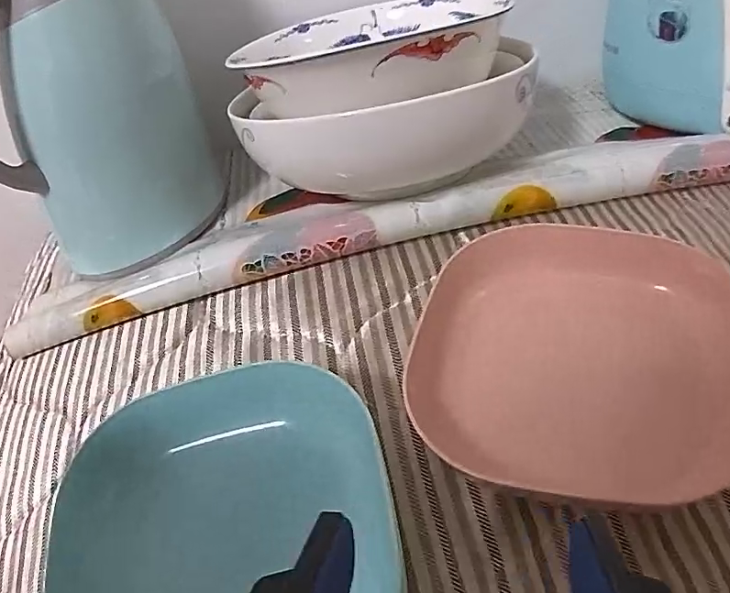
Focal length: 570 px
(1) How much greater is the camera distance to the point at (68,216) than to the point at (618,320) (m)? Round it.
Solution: 0.08
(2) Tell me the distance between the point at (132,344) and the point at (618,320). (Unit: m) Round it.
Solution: 0.26
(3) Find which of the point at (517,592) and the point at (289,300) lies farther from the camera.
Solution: point at (289,300)
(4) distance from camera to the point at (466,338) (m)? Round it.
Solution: 0.26
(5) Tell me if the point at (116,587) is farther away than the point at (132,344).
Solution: No
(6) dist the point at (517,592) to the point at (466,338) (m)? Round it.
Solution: 0.12
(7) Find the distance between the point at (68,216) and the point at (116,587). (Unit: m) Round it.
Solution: 0.23
